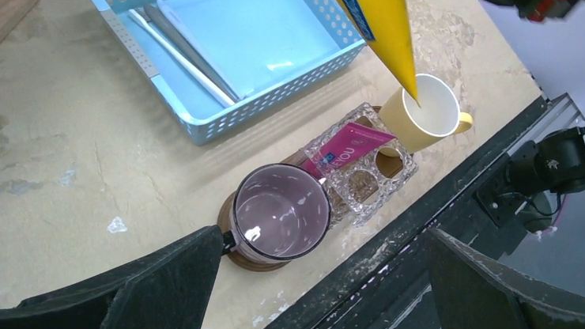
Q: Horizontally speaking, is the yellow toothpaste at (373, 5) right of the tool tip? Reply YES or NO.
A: YES
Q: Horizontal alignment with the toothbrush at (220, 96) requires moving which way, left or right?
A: The toothbrush at (220, 96)? left.
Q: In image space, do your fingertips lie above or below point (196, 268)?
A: The fingertips appear above point (196, 268) in the image.
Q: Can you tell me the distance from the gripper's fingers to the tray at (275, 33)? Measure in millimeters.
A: About 423 mm straight-line.
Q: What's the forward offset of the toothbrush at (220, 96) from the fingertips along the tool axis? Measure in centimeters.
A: I'd say 27.7 cm.
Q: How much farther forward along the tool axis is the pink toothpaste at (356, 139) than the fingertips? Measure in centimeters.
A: Around 14.7 cm to go.
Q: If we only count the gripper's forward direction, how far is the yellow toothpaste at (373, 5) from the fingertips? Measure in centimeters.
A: Approx. 9.9 cm.
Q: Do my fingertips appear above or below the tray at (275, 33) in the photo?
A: The fingertips appear below the tray at (275, 33) in the photo.
